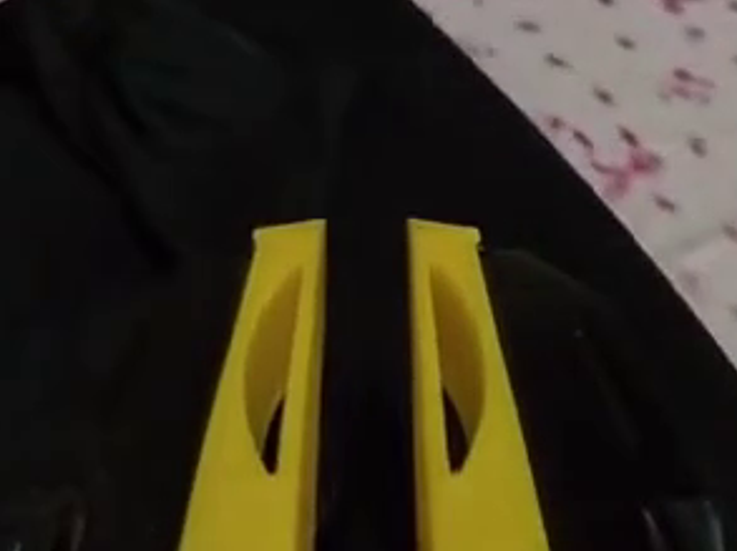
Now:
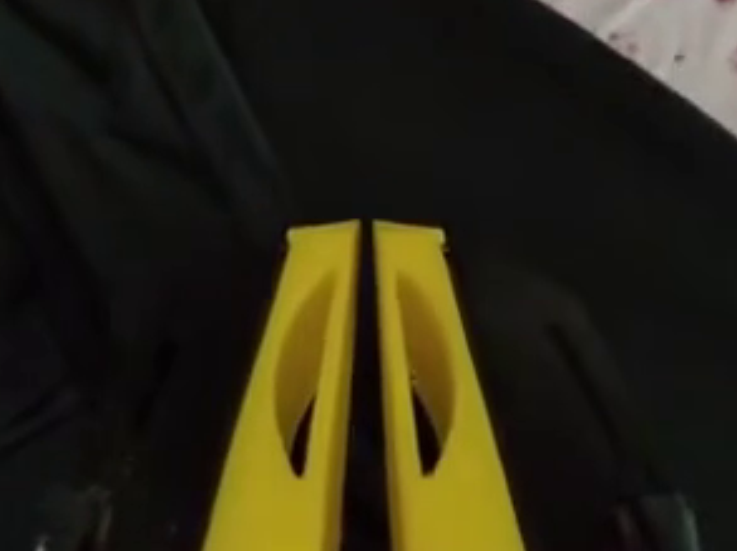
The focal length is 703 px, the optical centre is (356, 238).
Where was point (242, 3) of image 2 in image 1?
[362, 145]
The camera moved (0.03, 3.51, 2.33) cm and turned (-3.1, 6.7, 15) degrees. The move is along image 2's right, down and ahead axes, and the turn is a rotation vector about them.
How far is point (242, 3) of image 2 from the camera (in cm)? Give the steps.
Match in image 1: (362, 145)
Lens distortion: too large to triangulate
Depth by eye ≈ 22.4 cm
